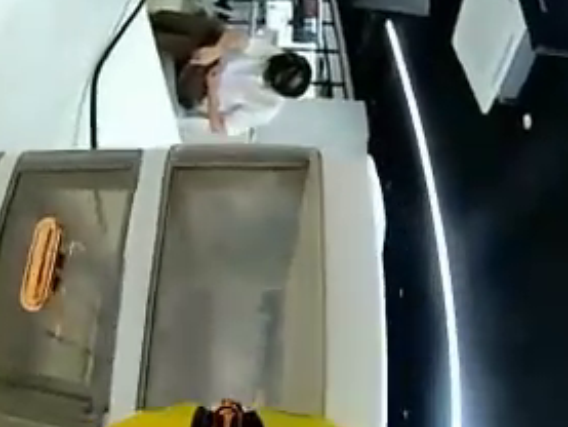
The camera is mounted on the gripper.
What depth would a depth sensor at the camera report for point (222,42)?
Estimated at 201.8 centimeters.
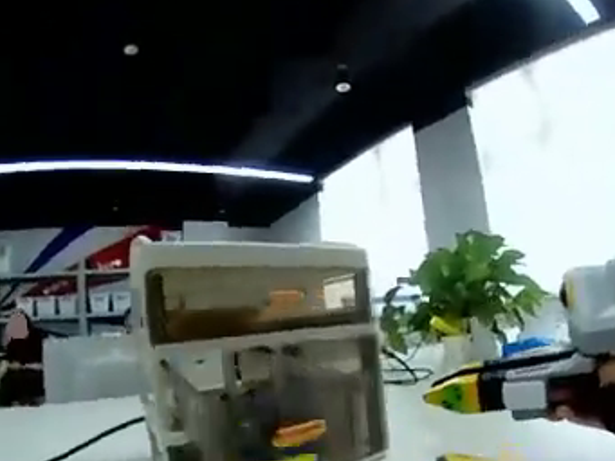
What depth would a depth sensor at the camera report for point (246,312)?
Estimated at 31.4 centimeters.
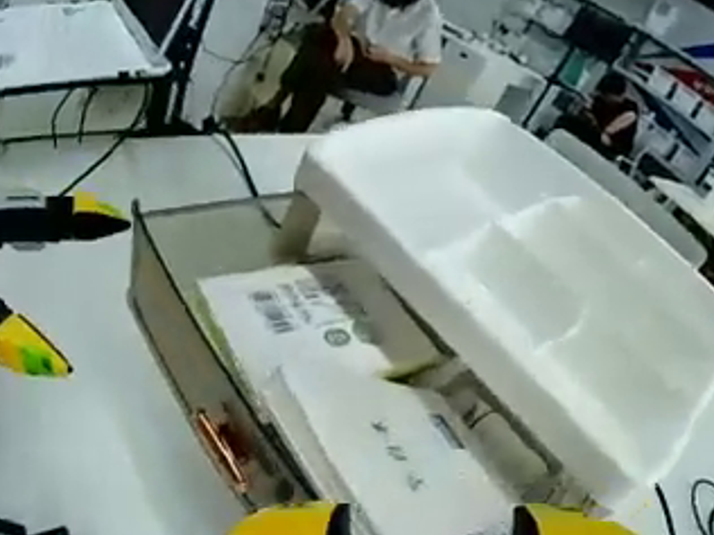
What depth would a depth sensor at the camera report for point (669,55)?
Estimated at 385.1 centimeters.
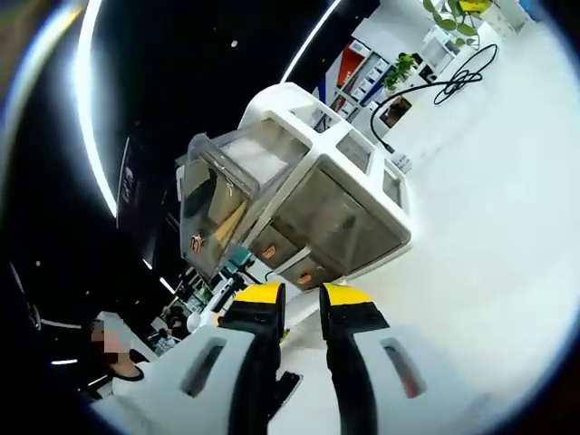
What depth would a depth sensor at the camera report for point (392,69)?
Estimated at 323.9 centimeters.
